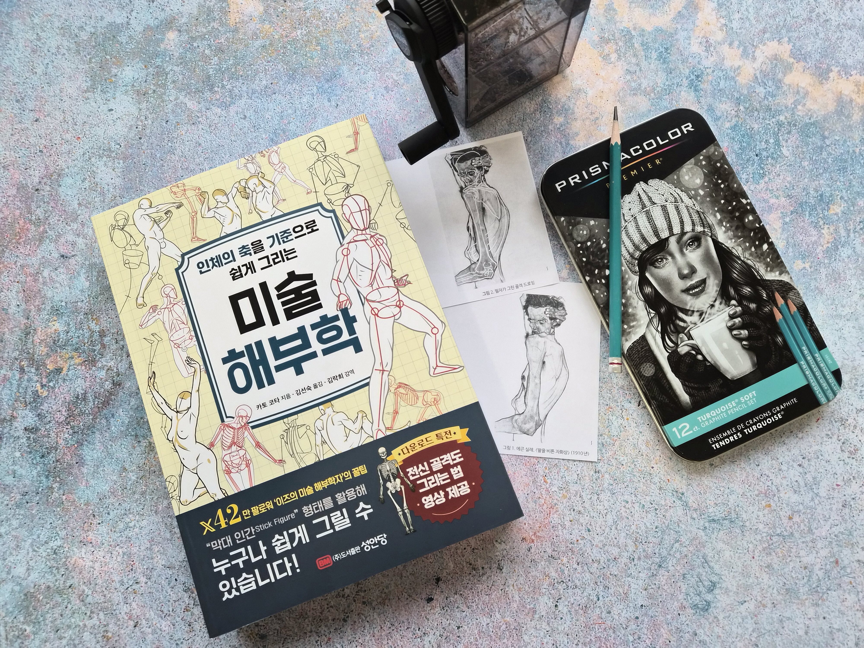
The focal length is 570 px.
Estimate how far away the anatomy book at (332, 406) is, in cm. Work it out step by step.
Endpoints: (208, 170), (368, 577)
True size ≈ 26.2 cm
Size in pixels = √((368 - 208)² + (577 - 170)²) = 437 px
Distance from the camera = focal length · true size / size in pixels = 570 · 26.2 / 437 = 34.2 cm
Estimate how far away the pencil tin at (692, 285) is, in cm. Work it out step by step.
Endpoints: (621, 132), (774, 429)
True size ≈ 20.0 cm
Size in pixels = √((774 - 621)² + (429 - 132)²) = 334 px
Distance from the camera = focal length · true size / size in pixels = 570 · 20.0 / 334 = 34.1 cm
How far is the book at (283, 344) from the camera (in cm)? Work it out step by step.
Endpoints: (208, 170), (368, 577)
True size ≈ 26.2 cm
Size in pixels = √((368 - 208)² + (577 - 170)²) = 437 px
Distance from the camera = focal length · true size / size in pixels = 570 · 26.2 / 437 = 34.2 cm
